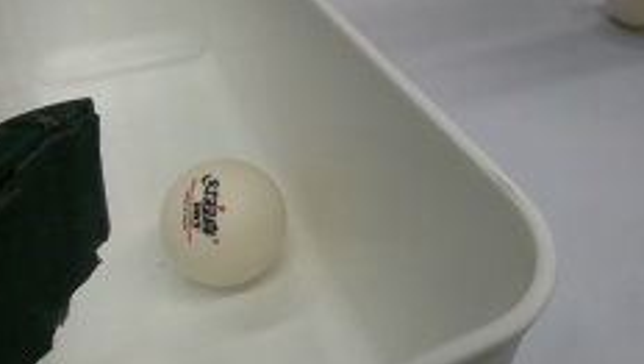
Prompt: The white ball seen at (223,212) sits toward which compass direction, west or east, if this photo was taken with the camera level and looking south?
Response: east

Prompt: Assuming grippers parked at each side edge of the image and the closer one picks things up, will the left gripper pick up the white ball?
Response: yes

